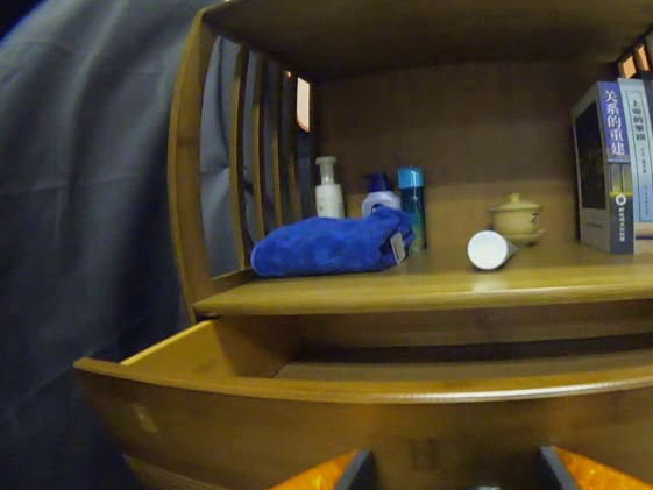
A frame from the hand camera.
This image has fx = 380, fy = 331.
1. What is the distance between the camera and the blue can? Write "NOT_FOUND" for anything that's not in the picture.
Maybe 57.6 centimetres.
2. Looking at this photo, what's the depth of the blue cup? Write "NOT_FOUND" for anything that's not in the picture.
NOT_FOUND
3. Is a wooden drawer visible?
Yes
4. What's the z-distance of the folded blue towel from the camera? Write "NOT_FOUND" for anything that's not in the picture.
The folded blue towel sits about 42.7 centimetres away.
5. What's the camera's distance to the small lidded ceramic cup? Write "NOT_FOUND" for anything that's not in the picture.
Close to 49.5 centimetres.
